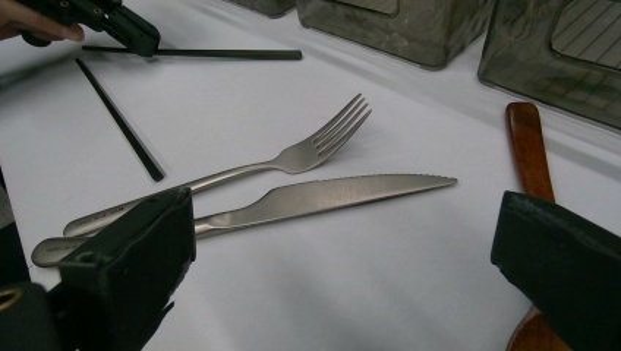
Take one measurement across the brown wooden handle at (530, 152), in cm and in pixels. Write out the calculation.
Physical size ~ 1.4 cm
Endpoints: (515, 155), (543, 150)
Size in the image = sqrt((543 - 515)**2 + (155 - 150)**2) = 28 px
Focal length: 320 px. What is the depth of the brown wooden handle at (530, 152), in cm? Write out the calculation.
Depth = focal length * physical size / size in the image = 320 * 1.4 / 28 = 16.0 cm
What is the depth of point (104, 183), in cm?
21.4
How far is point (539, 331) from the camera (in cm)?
11.5
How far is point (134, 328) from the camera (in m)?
0.060
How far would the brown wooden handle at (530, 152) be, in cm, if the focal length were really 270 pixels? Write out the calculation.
Depth = focal length * physical size / size in the image = 270 * 1.4 / 28 = 13.5 cm
